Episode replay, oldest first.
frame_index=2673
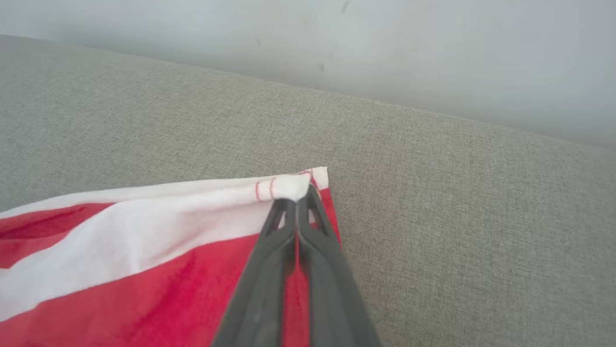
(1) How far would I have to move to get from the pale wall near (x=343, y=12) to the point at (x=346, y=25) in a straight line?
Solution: 0.6 inches
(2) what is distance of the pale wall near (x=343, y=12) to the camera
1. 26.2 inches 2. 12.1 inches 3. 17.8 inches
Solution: 2
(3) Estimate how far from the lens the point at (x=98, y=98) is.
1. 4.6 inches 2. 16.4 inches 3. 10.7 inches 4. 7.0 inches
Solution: 3
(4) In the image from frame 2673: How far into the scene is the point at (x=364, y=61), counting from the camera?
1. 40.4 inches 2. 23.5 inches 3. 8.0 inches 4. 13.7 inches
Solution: 4
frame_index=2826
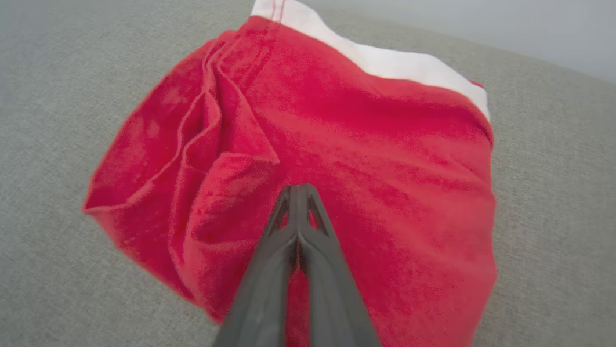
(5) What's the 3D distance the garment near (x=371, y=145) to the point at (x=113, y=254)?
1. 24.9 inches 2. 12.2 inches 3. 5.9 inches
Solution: 3
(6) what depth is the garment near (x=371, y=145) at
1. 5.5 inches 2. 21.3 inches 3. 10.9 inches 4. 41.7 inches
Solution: 1
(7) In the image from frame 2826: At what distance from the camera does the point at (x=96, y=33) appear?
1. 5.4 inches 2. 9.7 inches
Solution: 2
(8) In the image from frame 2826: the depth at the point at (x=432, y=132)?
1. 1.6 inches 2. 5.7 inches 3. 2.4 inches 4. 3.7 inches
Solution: 2
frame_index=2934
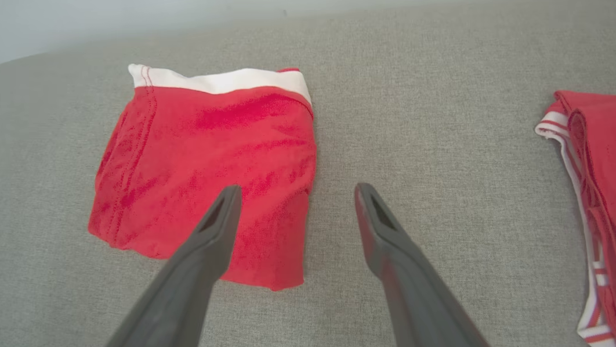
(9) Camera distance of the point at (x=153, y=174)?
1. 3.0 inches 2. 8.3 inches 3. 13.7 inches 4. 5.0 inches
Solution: 2
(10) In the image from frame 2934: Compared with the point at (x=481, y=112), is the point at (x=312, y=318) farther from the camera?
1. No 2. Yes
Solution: 1
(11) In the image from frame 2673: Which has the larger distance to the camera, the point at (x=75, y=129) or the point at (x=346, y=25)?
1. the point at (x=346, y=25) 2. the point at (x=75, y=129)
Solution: 1
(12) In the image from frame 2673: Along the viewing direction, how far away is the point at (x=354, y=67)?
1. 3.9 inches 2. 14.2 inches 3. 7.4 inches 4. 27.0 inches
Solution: 2
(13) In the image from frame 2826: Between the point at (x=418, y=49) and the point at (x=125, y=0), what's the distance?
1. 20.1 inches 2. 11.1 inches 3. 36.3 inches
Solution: 2
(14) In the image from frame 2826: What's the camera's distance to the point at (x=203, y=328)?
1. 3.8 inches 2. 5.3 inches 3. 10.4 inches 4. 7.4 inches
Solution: 2
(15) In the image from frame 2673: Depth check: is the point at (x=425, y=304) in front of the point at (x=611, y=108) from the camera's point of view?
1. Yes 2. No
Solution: 1
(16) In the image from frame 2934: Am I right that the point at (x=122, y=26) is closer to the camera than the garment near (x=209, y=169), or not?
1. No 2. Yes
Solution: 1
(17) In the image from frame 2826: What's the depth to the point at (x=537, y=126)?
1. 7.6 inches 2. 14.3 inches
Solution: 1
